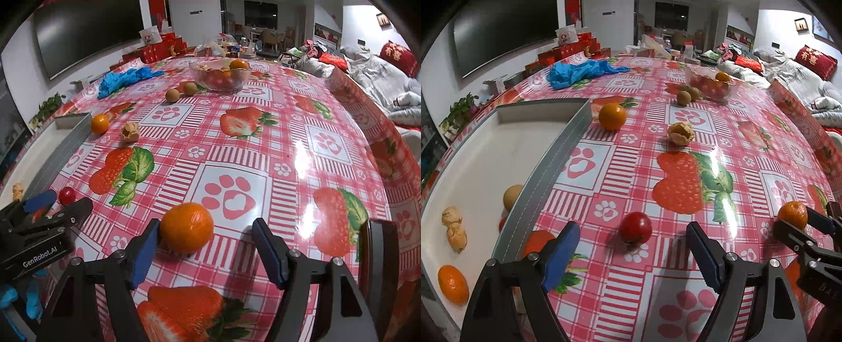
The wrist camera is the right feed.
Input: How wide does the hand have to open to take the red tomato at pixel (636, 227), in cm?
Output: Around 2.4 centimetres
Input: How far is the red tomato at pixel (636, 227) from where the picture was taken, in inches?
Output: Around 4.0 inches
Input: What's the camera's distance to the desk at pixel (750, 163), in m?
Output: Around 0.168 metres
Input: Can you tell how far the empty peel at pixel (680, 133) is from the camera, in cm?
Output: Around 16.6 centimetres
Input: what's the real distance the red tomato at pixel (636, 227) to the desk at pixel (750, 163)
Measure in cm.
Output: Around 17.1 centimetres
